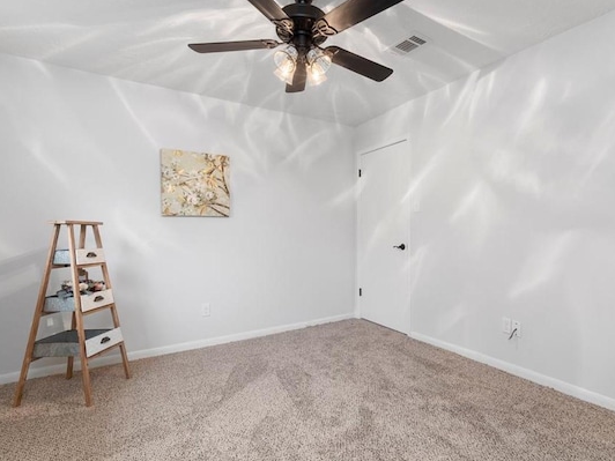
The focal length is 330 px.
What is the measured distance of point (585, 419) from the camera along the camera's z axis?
173 cm

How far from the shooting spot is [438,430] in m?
1.70

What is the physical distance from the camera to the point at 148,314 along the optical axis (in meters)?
2.94

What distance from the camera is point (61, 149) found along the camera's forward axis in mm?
2663

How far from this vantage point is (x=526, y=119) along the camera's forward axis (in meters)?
2.24

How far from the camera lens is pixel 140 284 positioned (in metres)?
2.91

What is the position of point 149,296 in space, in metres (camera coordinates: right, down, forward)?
(-1.34, 0.57, 2.94)

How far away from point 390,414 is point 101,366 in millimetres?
2253

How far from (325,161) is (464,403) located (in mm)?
2714

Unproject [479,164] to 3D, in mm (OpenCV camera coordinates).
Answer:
(1384, -528, 2560)

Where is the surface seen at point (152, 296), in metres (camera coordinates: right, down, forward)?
(-1.32, 0.57, 2.95)

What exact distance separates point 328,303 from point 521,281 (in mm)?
2043

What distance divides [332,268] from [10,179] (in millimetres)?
2852

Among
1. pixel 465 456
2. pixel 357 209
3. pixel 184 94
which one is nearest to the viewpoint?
pixel 465 456

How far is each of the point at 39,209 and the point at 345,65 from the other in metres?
2.45

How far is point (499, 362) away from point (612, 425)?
0.76 metres

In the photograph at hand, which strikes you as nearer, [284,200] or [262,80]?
[262,80]

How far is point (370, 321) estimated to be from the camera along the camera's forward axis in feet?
12.3

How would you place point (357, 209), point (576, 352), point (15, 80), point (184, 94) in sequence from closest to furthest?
point (576, 352) < point (15, 80) < point (184, 94) < point (357, 209)

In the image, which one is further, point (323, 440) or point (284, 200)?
point (284, 200)

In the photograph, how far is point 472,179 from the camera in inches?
103

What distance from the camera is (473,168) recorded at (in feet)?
8.56

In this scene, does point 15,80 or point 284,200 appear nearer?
point 15,80
